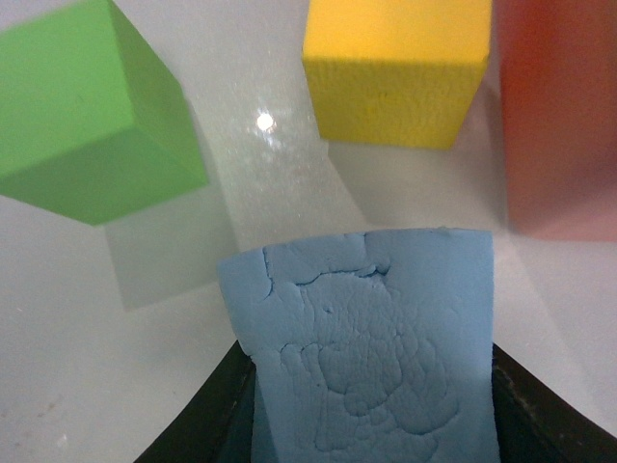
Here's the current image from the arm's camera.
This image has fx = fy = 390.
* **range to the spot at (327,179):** 18.5 cm.
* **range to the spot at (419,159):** 17.9 cm.
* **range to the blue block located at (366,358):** 7.7 cm.
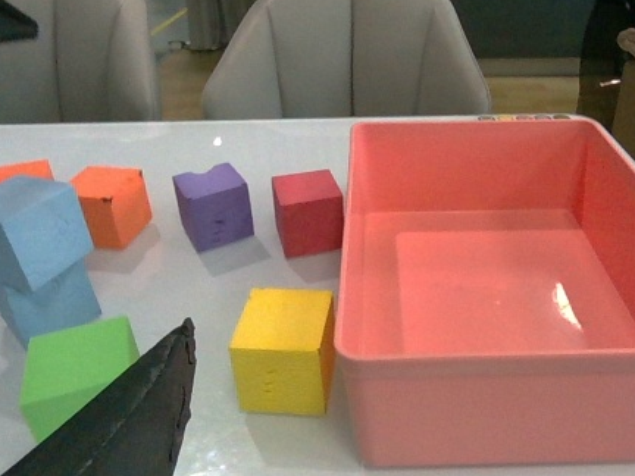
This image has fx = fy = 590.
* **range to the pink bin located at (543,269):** 53.1 cm.
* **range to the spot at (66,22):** 103.7 cm.
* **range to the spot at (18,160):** 81.3 cm.
